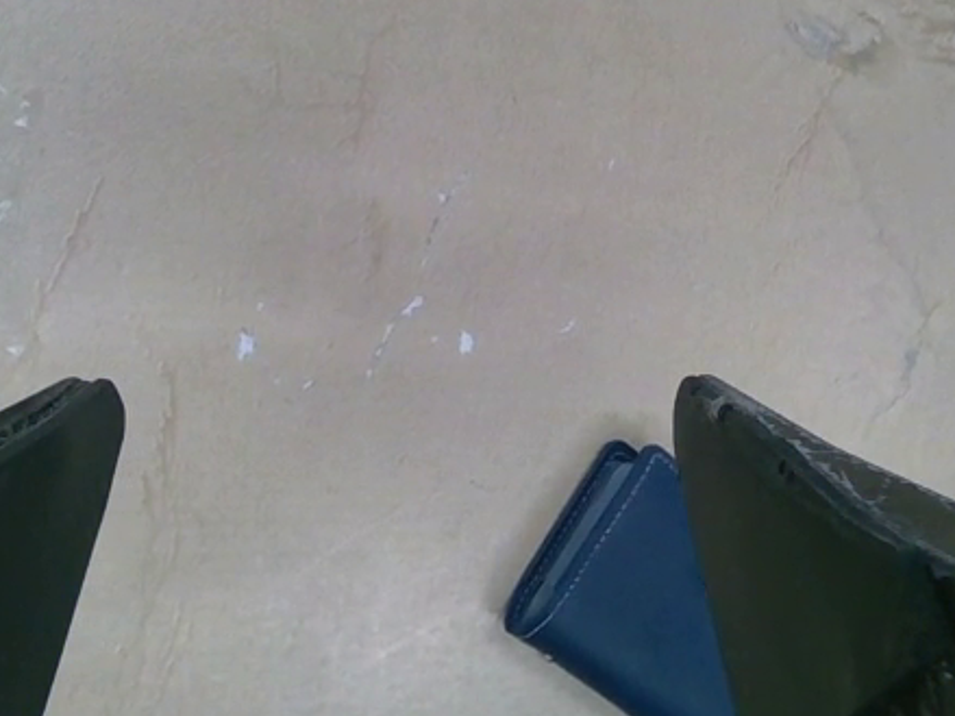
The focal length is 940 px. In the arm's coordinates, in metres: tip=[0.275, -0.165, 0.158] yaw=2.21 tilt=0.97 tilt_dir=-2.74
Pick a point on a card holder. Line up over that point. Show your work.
Card holder: pixel (610, 593)
Where the gripper would land: (255, 368)
Offset right in the image ≈ 0.114 m
Offset up in the image ≈ -0.073 m
Image right, in the arm's axes = (cos(yaw), sin(yaw)) = (cos(2.21), sin(2.21)) = (-0.597, 0.803)
Image up, in the arm's axes = (-sin(yaw), cos(yaw)) = (-0.803, -0.597)
Move = offset right * image right + offset up * image up = 0.114 * (-0.597, 0.803) + (-0.073) * (-0.803, -0.597) = (-0.009, 0.135) m
Target = tip + move = (0.275, -0.165) + (-0.009, 0.135) = (0.266, -0.030) m
Distance to move = sqrt((-0.009)^2 + 0.135^2) = 0.135 m
Already lined up (within 0.02 m)? 0.135 >= 0.02, so no
